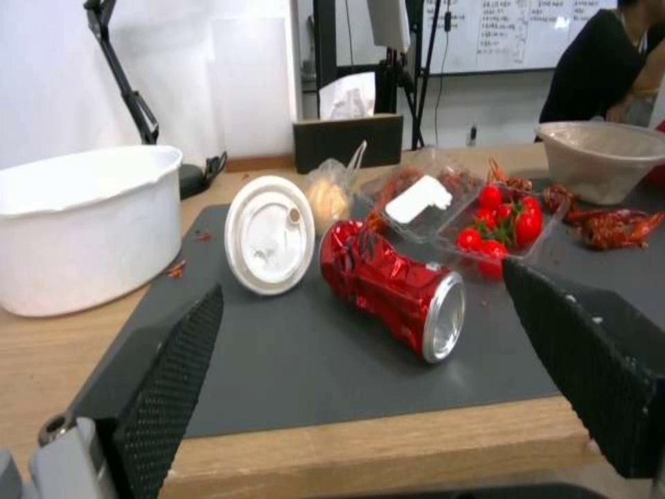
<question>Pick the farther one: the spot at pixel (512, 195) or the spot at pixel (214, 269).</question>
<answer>spot at pixel (512, 195)</answer>
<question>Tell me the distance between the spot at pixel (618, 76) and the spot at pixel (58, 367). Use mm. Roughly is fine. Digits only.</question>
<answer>2196</answer>
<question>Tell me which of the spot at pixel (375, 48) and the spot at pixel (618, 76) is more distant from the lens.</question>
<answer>spot at pixel (375, 48)</answer>
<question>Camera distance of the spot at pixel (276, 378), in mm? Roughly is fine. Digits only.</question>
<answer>261</answer>
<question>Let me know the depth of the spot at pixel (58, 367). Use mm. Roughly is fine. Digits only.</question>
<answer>289</answer>
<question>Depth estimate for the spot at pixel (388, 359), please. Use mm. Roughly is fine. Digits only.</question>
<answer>270</answer>
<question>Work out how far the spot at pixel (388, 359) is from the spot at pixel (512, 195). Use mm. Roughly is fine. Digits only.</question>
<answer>328</answer>
